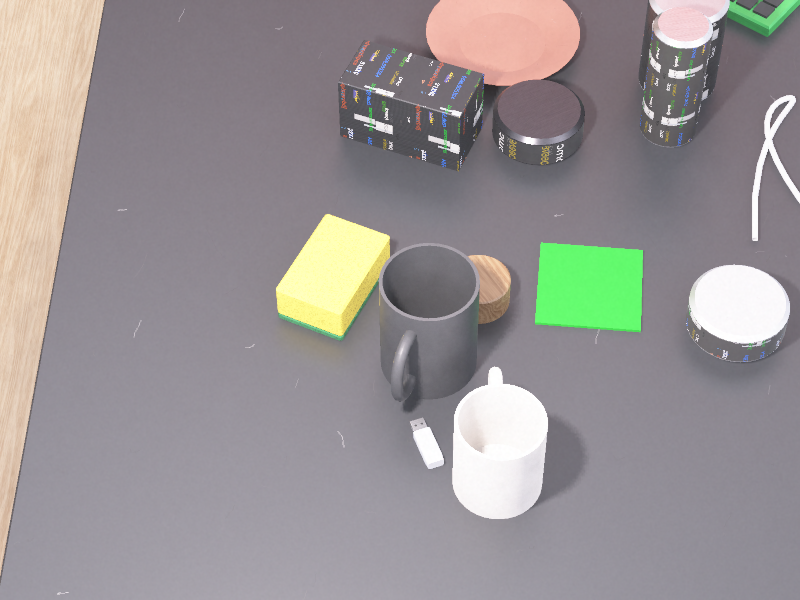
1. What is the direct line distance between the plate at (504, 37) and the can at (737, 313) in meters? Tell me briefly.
Around 0.41m, point to point.
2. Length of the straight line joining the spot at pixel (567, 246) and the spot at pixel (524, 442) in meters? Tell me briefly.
Somewhere around 0.23m.
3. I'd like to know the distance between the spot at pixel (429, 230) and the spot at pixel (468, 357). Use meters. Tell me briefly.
Approximately 0.18m.
